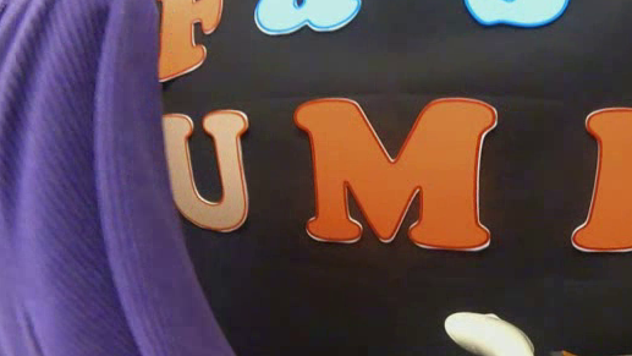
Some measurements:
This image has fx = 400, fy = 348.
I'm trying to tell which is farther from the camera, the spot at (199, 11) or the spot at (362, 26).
In terms of distance to the camera, between the spot at (199, 11) and the spot at (362, 26) the larger belongs to the spot at (199, 11).
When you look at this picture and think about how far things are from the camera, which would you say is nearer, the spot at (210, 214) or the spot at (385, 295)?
Between the spot at (210, 214) and the spot at (385, 295), the one that comes first in depth is the spot at (385, 295).
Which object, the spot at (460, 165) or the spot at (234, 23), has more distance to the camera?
When the spot at (460, 165) and the spot at (234, 23) are compared by camera distance, the farther is the spot at (234, 23).
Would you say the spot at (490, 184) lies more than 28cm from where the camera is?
Yes
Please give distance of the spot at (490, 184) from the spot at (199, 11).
The 3D distance between the spot at (490, 184) and the spot at (199, 11) comes to 78.8cm.
